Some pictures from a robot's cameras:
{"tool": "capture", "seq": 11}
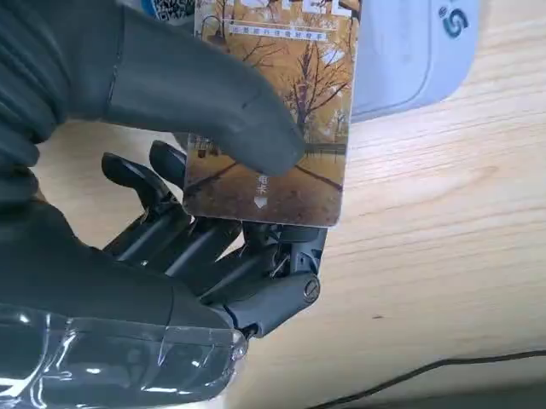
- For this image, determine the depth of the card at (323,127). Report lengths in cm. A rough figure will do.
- 12 cm
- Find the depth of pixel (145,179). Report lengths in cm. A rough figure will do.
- 15 cm
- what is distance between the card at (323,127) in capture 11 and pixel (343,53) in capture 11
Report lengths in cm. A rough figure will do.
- 2 cm
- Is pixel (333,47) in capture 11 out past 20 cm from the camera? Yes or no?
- No
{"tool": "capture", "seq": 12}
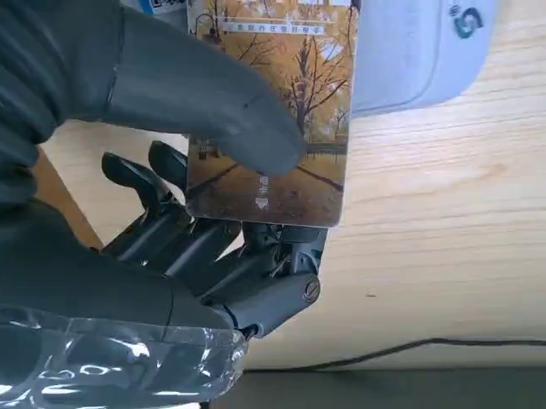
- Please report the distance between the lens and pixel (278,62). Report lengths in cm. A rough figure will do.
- 11 cm
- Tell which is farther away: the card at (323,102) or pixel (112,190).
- Pixel (112,190)
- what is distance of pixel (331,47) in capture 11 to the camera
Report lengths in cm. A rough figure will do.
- 11 cm
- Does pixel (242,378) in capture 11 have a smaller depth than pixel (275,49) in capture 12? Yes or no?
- No
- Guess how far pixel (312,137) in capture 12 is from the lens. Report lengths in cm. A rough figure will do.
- 12 cm
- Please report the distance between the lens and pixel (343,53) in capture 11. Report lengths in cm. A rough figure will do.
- 11 cm
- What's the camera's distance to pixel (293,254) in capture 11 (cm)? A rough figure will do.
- 13 cm
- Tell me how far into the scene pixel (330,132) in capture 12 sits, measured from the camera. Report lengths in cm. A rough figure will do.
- 11 cm
